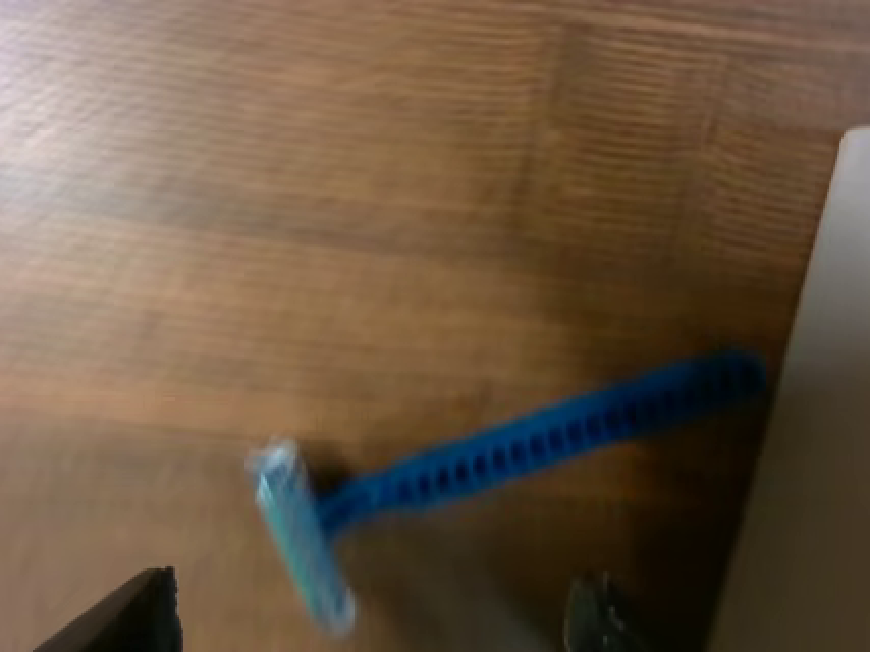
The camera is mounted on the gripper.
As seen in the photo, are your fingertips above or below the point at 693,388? Below.
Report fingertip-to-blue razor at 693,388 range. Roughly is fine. 10 centimetres.
